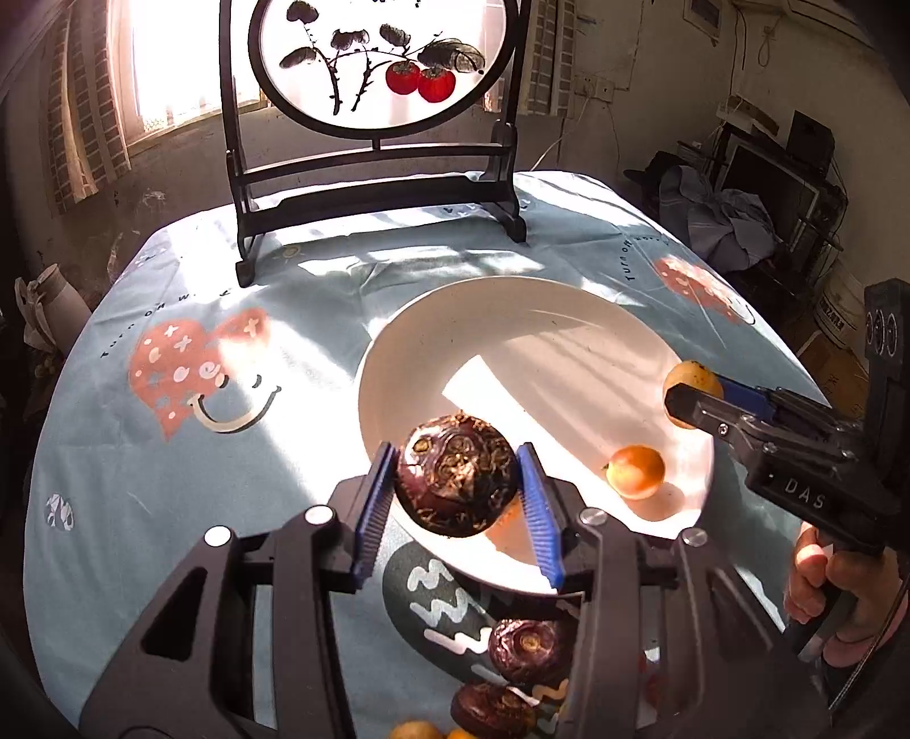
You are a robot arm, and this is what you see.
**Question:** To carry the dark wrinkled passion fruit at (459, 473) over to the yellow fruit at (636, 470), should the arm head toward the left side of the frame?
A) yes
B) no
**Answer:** B) no

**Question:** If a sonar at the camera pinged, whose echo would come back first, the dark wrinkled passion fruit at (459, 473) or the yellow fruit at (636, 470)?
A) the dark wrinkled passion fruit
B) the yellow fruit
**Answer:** A) the dark wrinkled passion fruit

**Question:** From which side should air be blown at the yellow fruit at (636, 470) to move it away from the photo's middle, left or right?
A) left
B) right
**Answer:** A) left

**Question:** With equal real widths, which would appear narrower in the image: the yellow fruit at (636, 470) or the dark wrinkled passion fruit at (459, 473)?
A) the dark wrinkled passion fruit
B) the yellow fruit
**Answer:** B) the yellow fruit

